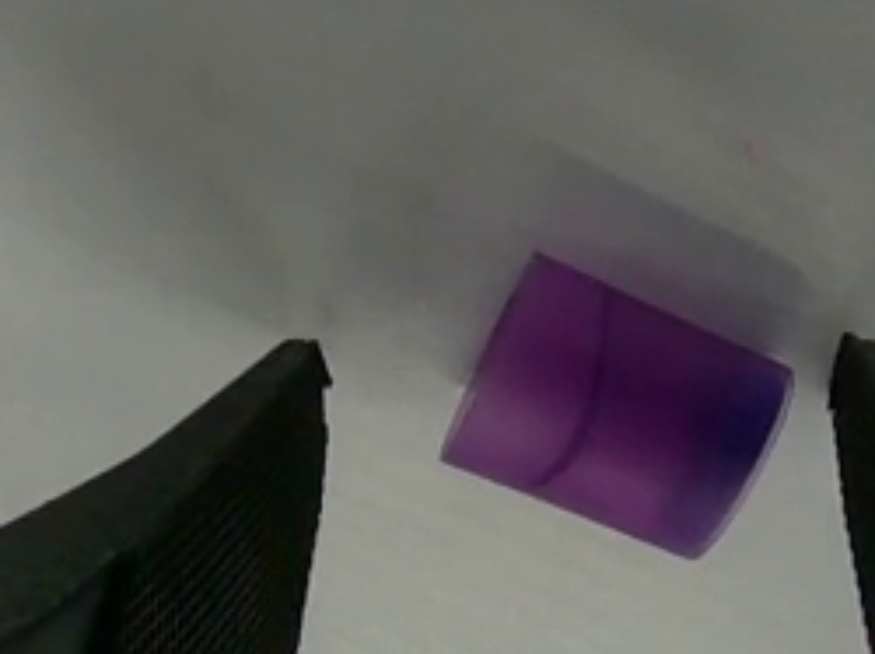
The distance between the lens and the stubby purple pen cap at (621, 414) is 142 mm.
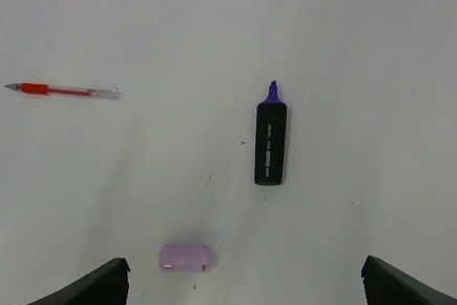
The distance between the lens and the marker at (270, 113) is 365 mm.
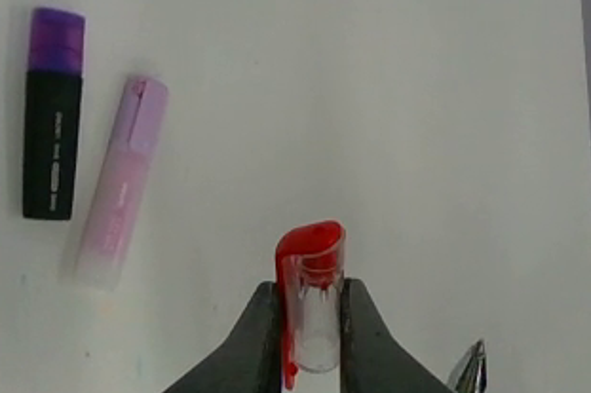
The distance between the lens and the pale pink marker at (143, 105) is 396 mm.
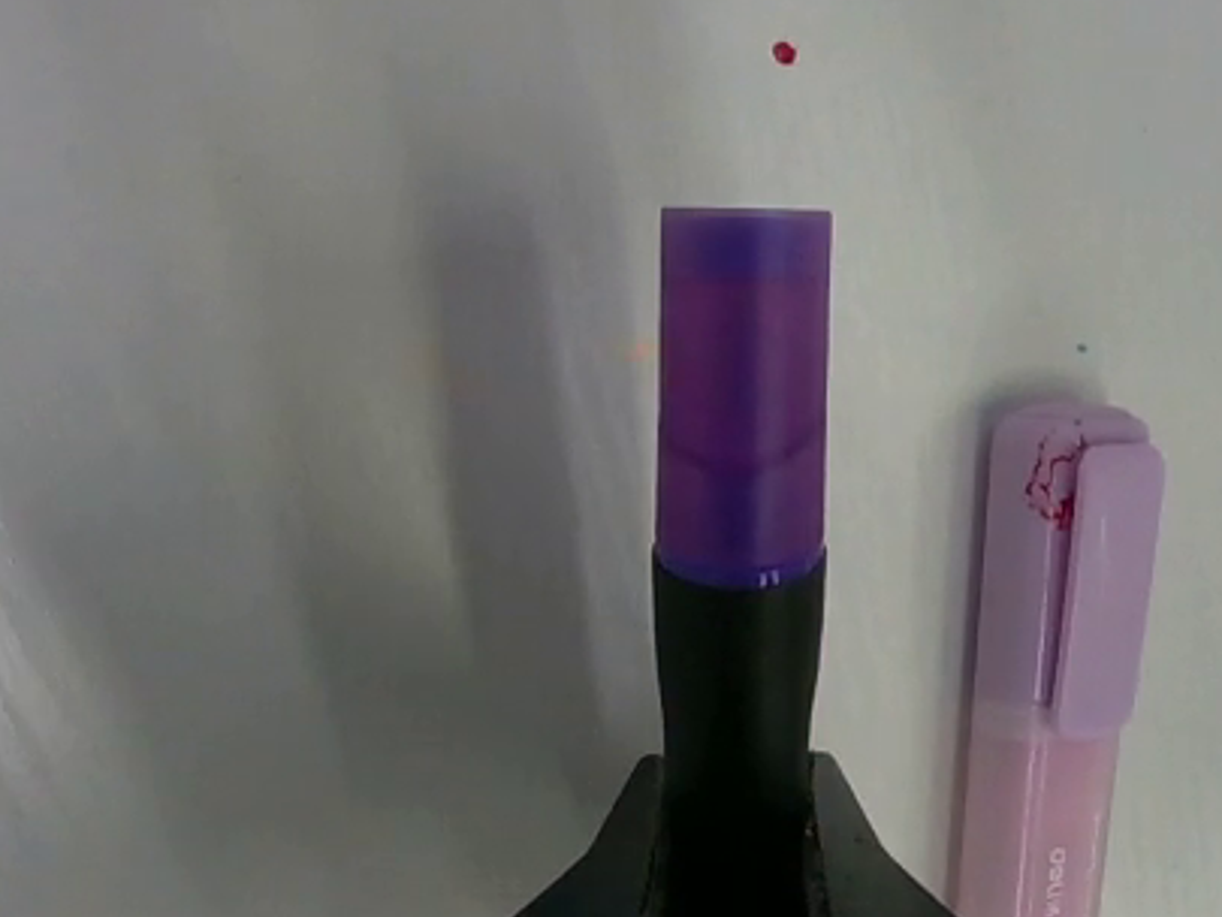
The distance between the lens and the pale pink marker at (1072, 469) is 155 mm.
